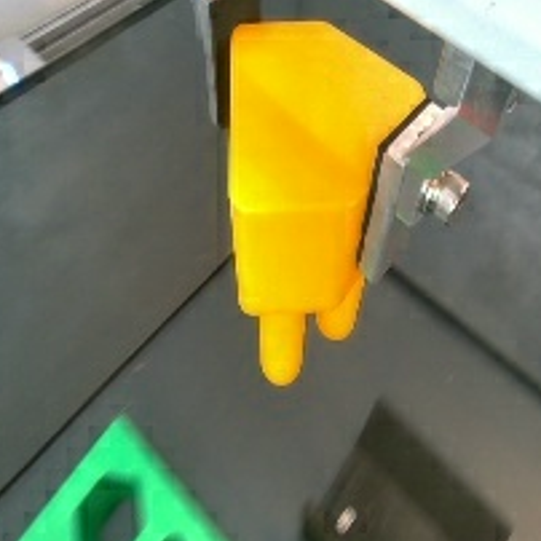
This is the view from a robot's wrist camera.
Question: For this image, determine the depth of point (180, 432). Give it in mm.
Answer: Approx. 393 millimetres

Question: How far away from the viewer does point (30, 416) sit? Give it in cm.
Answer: Approx. 38.0 centimetres

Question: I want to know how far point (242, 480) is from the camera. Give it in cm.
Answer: Approx. 37.0 centimetres

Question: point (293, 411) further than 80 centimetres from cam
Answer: Nope

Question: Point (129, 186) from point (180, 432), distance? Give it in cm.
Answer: Approx. 18.8 centimetres

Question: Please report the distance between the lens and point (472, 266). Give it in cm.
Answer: Approx. 41.7 centimetres

